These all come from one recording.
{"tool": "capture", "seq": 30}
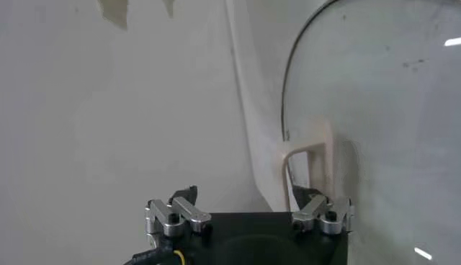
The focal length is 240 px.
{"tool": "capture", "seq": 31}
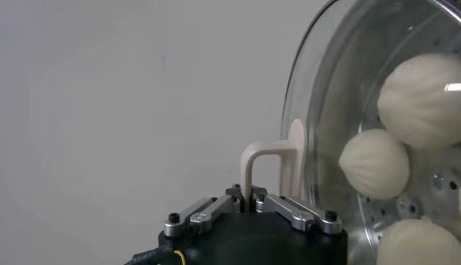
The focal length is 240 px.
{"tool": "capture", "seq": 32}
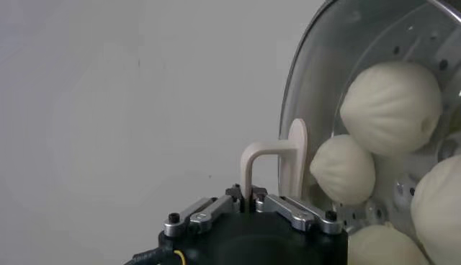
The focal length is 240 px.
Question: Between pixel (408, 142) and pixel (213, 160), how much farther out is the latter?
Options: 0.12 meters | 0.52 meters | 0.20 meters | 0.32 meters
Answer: 0.32 meters

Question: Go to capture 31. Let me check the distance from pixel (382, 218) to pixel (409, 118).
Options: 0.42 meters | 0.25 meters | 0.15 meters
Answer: 0.15 meters

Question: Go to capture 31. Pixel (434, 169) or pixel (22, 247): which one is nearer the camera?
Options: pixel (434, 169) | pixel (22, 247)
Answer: pixel (434, 169)

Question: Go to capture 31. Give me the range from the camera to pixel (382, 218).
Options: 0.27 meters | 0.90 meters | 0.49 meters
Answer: 0.27 meters

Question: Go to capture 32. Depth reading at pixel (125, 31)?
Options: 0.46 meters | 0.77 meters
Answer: 0.46 meters

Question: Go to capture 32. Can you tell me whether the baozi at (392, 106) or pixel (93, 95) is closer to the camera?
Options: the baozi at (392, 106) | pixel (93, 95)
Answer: the baozi at (392, 106)

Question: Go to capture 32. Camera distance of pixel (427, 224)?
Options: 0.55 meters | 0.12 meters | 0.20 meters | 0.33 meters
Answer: 0.12 meters

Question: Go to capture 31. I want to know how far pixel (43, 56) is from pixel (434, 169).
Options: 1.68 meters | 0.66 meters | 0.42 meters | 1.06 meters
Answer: 0.66 meters

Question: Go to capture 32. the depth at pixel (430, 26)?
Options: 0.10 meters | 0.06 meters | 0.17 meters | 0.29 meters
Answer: 0.17 meters

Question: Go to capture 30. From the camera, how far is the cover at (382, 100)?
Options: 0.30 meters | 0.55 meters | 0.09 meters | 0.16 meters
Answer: 0.16 meters

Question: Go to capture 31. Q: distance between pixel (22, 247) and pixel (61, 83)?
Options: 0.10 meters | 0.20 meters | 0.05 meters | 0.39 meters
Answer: 0.39 meters

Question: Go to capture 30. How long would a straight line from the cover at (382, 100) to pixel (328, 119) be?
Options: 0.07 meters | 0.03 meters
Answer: 0.07 meters

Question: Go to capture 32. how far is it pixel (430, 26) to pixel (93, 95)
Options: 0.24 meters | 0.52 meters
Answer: 0.52 meters

